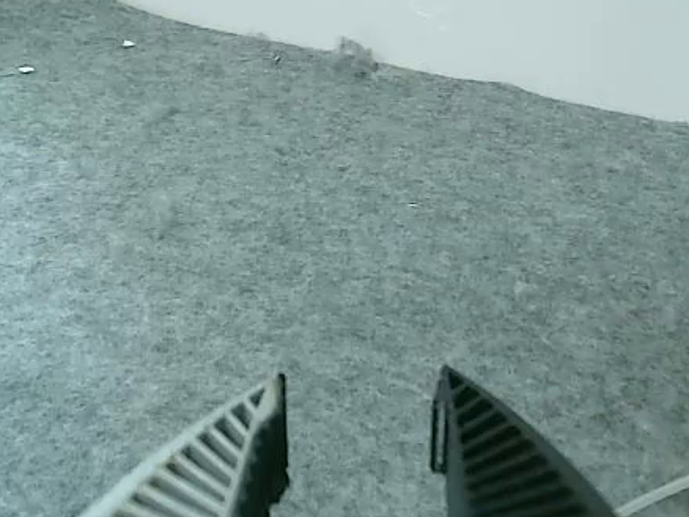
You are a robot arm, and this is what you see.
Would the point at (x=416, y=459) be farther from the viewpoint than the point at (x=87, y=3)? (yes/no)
no
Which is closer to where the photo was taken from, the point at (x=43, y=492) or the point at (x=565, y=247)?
point at (x=43, y=492)
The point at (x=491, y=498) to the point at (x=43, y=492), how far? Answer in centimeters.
16.8
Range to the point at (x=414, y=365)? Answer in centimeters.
24.8
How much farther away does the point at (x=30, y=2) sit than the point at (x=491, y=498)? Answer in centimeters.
32.9
